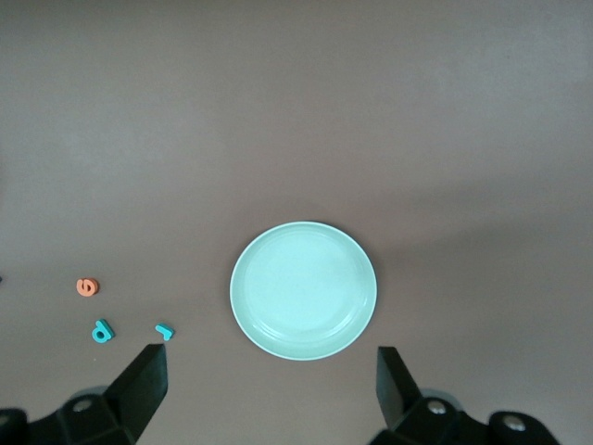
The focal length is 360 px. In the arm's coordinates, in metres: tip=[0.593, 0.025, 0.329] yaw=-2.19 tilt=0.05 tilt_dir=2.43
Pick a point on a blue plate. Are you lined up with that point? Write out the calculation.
Blue plate: at (303, 282)
Spot straight below the gripper: (289, 229)
Error right in the image: about 0.018 m
Error up in the image: about -0.077 m
Image right, in the arm's axes = (cos(yaw), sin(yaw)) = (cos(-2.19), sin(-2.19)) = (-0.580, -0.814)
Image up, in the arm's axes = (-sin(yaw), cos(yaw)) = (0.814, -0.580)
Move = error right * image right + error up * image up = 0.018 * (-0.580, -0.814) + (-0.077) * (0.814, -0.580) = (-0.073, 0.030) m
Target = tip + move = (0.593, 0.025) + (-0.073, 0.030) = (0.520, 0.055) m
Length of the move = sqrt((-0.073)^2 + 0.030^2) = 0.079 m
Lined up (within 0.02 m)? 0.079 >= 0.02, so no
